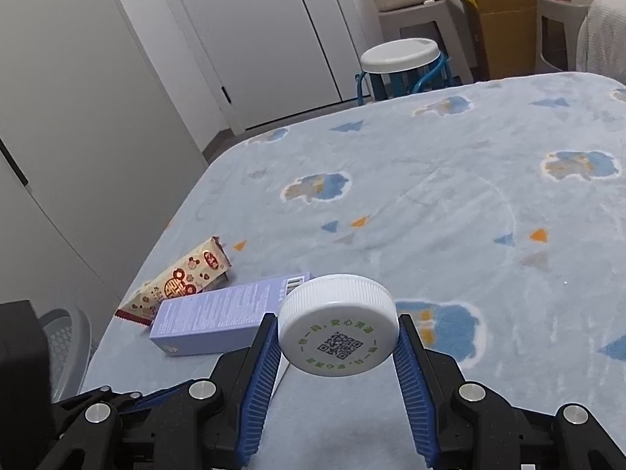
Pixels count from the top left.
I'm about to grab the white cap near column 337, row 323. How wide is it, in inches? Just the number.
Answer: 1.4
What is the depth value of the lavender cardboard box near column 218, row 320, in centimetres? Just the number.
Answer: 25.9
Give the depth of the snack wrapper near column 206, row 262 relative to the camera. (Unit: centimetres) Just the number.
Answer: 31.9
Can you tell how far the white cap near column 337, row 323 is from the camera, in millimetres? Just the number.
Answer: 104
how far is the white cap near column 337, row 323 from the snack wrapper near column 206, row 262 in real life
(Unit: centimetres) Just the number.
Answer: 24.8
